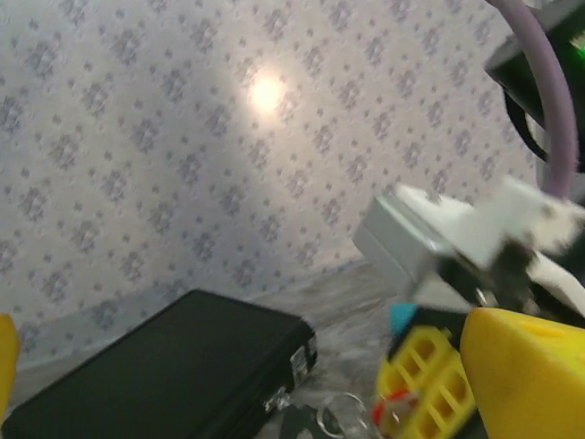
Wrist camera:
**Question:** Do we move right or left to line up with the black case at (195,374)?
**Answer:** left

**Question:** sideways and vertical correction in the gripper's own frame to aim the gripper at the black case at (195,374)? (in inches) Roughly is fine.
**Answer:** left by 2; down by 13

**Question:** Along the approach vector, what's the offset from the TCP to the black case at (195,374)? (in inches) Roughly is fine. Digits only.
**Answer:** 10

